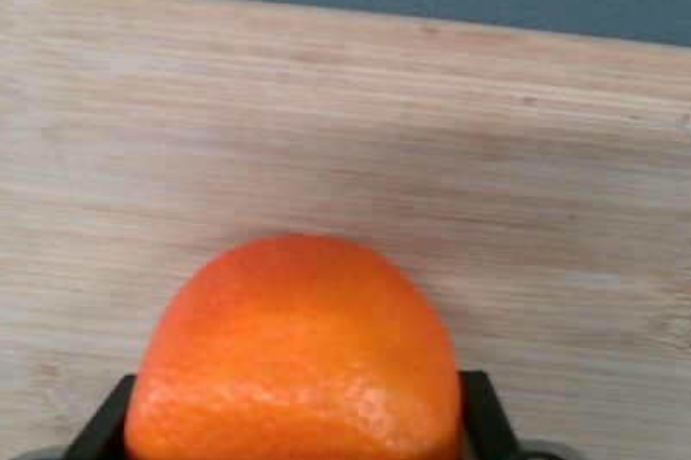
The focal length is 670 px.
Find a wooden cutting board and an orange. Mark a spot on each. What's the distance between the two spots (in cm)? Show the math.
Wooden cutting board: at (645, 233), depth ≈ 15.6 cm
Orange: at (293, 417), depth ≈ 11.3 cm
Gap across the image ≈ 8.4 cm
Depth gap = 15.6 - 11.3 = 4.3 cm
Total distance = √(gap across the image² + depth gap²) = √(8.4² + 4.3²) = 9.4 cm
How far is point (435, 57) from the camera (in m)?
0.148
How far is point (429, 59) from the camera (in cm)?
14.8
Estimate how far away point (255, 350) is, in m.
0.117
